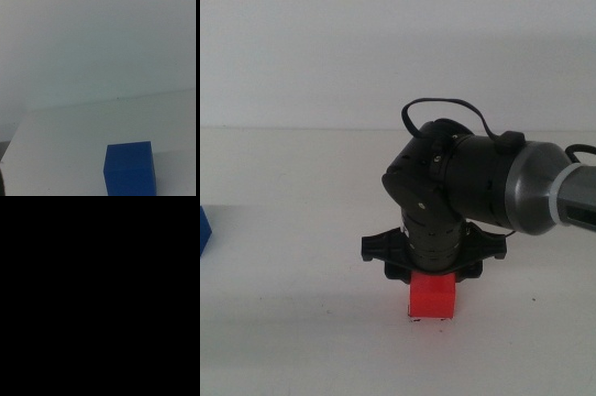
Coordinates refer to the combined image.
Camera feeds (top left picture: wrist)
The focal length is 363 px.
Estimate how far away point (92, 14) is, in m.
0.584
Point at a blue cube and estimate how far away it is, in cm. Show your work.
Location: (129, 175)
Edge pixels: (104, 178), (154, 173)
Apparent size = √((154 - 104)² + (178 - 173)²) = 50 px
Actual size ≈ 5.2 cm
Distance = focal length × actual size / apparent size = 363 × 5.2 / 50 = 37.8 cm
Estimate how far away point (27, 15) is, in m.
0.590
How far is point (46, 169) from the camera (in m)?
0.489
